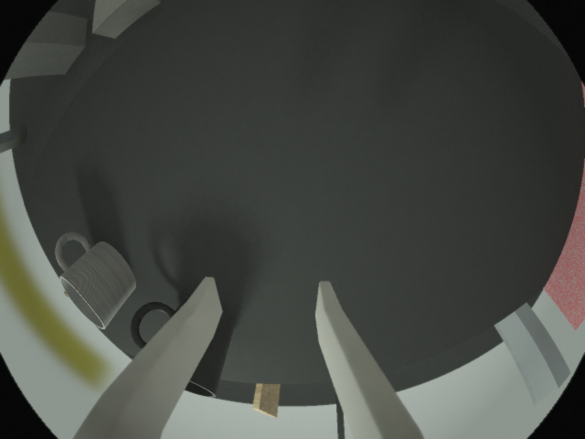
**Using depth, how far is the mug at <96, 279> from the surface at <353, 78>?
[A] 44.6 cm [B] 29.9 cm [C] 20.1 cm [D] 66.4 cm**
[B] 29.9 cm

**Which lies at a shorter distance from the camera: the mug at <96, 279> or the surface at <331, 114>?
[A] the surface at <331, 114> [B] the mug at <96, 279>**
[A] the surface at <331, 114>

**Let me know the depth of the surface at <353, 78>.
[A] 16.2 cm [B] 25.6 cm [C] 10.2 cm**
[C] 10.2 cm

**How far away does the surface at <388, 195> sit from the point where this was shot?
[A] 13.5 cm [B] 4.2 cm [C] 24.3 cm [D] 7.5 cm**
[A] 13.5 cm

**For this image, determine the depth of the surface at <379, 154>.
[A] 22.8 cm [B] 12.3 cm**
[B] 12.3 cm

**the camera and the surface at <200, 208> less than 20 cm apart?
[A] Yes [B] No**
[A] Yes

